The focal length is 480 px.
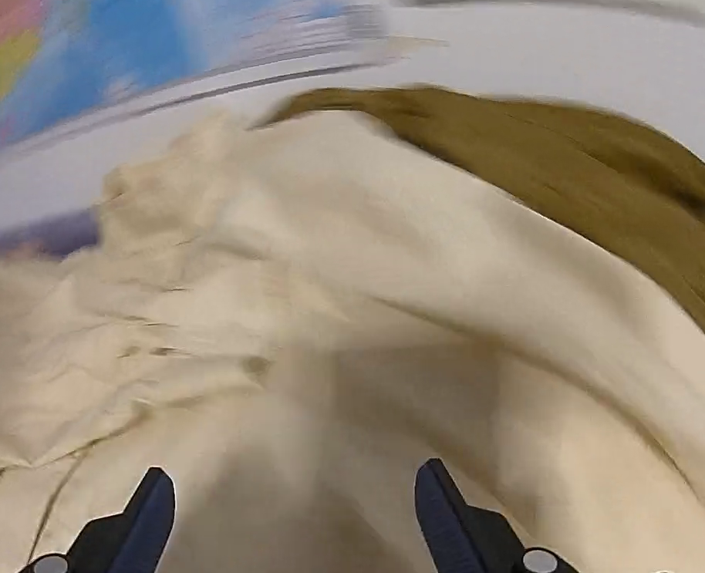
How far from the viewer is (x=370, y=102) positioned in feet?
1.044

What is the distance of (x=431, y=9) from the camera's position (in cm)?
30.1

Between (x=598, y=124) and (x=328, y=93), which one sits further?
(x=328, y=93)

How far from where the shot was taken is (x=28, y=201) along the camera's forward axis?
502mm

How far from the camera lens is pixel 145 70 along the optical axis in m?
0.373

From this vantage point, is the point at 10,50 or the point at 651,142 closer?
the point at 651,142

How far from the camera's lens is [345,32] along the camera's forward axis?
326 millimetres

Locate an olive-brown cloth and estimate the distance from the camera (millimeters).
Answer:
(635, 200), 214 millimeters

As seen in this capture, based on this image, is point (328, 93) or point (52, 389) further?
point (328, 93)

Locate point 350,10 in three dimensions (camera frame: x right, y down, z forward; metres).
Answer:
(0.004, -0.207, 0.314)

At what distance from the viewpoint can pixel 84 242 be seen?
450mm

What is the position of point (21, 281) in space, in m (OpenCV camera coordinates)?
(-0.279, -0.014, 0.336)

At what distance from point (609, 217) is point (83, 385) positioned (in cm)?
29.8

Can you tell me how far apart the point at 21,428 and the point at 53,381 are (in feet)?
0.123

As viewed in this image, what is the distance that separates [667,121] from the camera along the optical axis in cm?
29.3

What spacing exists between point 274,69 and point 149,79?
12.3 centimetres

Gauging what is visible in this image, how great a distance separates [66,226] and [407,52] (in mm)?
411

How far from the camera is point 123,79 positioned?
38.1cm
